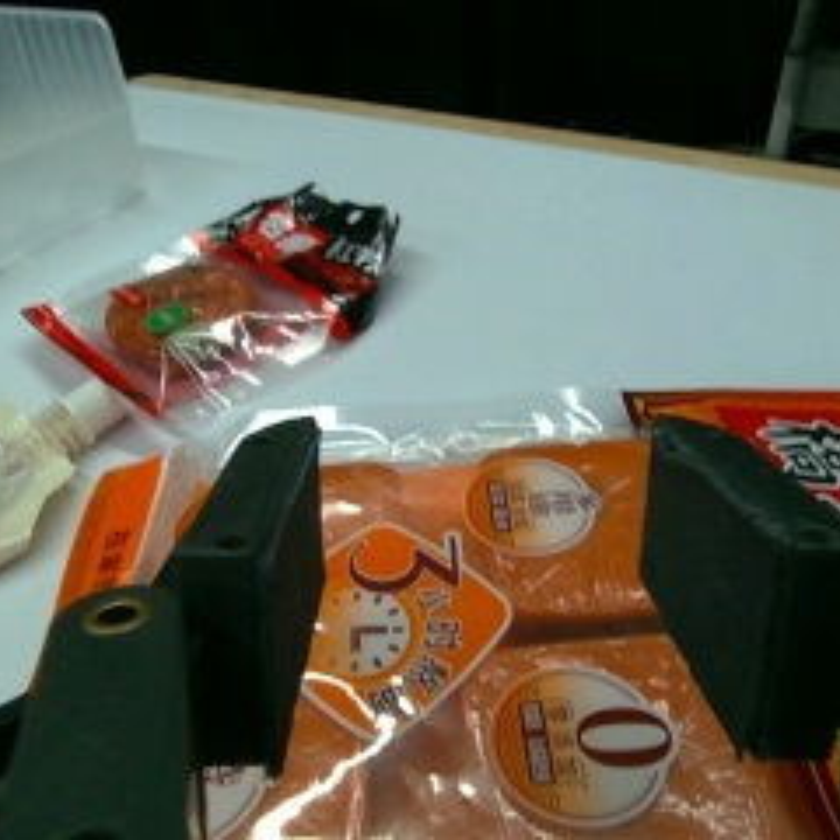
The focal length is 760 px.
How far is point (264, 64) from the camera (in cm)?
152.3
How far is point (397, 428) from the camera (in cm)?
26.2
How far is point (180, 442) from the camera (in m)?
0.27
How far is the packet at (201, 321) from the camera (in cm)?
31.8
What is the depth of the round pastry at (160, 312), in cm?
31.5
